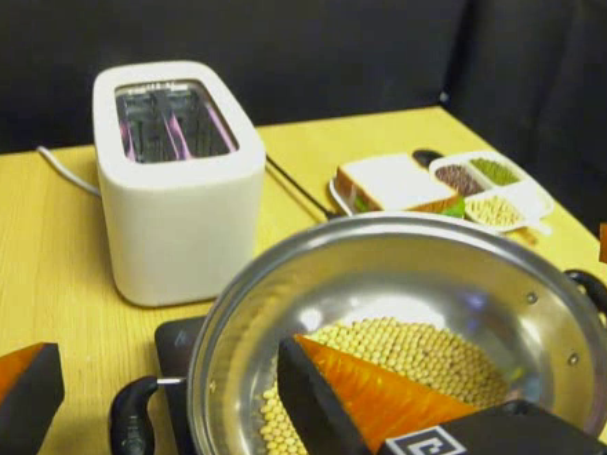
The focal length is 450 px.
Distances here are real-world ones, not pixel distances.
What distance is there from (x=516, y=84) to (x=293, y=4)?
0.586m

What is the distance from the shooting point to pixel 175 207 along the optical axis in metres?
0.298

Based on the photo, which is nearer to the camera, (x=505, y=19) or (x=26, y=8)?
(x=26, y=8)

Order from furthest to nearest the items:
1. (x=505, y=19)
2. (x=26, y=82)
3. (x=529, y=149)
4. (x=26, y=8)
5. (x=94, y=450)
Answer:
(x=529, y=149) → (x=505, y=19) → (x=26, y=82) → (x=26, y=8) → (x=94, y=450)

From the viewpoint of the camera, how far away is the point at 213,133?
1.175 feet

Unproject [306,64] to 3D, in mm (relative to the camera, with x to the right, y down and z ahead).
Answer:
(18, -332, 757)

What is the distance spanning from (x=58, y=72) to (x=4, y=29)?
0.118 meters

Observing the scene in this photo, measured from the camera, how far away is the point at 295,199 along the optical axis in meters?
0.533

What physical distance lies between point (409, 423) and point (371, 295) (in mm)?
217

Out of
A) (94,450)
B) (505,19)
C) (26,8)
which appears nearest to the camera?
(94,450)

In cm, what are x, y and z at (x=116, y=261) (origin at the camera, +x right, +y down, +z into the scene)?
(-15.2, 3.5, 34.2)

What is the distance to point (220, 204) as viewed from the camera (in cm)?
31.4

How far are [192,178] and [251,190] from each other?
0.050 metres

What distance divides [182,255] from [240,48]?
495 millimetres

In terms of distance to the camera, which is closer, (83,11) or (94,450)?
(94,450)

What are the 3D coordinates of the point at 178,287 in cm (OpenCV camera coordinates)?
(-10.4, 6.0, 36.6)

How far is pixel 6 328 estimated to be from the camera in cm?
32.5

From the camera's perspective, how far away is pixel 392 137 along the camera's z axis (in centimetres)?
67.1

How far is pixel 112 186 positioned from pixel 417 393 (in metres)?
0.245

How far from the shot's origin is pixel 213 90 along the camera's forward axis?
38.3cm

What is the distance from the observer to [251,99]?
75.7 cm

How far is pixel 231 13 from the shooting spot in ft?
2.043

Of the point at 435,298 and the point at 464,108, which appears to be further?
the point at 464,108
